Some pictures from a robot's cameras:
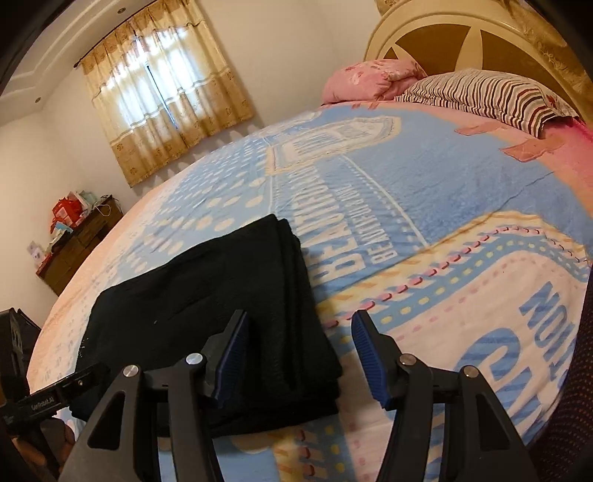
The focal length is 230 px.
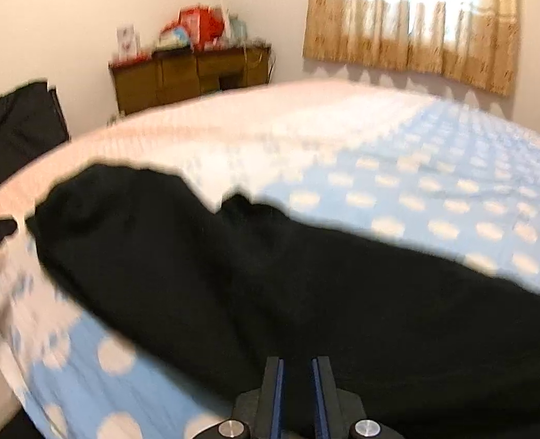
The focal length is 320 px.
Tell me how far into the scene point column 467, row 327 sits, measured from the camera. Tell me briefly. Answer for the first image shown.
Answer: Point column 467, row 327 sits 10.2 centimeters from the camera.
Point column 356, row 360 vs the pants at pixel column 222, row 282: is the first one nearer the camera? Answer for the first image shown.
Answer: yes
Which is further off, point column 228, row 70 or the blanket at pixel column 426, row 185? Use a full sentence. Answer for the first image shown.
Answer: Depth comparison of point column 228, row 70 and the blanket at pixel column 426, row 185: the farther is point column 228, row 70.
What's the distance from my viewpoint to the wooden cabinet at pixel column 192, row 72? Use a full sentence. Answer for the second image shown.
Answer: Along the camera's viewing axis, the wooden cabinet at pixel column 192, row 72 is 186.8 centimeters out.
